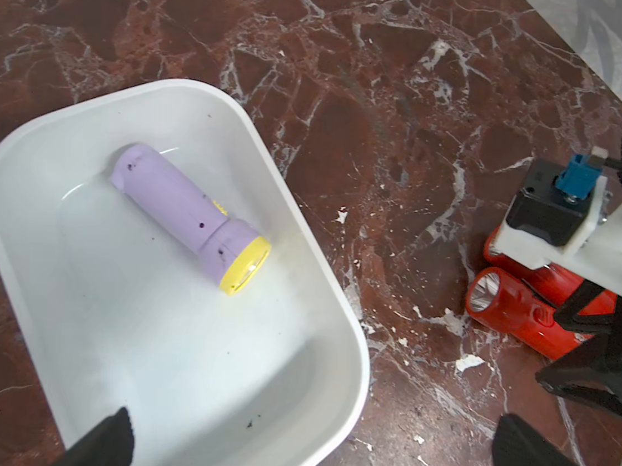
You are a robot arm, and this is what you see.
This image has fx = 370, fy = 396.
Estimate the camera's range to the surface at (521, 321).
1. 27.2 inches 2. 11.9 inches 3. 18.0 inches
2.
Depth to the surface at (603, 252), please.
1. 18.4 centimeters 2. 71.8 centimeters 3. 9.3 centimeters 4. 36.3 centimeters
1.
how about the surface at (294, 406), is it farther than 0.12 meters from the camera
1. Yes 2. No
1.
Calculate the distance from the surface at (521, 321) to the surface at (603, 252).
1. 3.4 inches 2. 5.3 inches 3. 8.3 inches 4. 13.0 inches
2.
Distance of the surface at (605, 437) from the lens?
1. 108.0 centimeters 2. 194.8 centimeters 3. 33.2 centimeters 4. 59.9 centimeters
3.
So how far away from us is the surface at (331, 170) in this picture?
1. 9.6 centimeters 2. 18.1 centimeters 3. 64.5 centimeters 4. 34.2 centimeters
4.
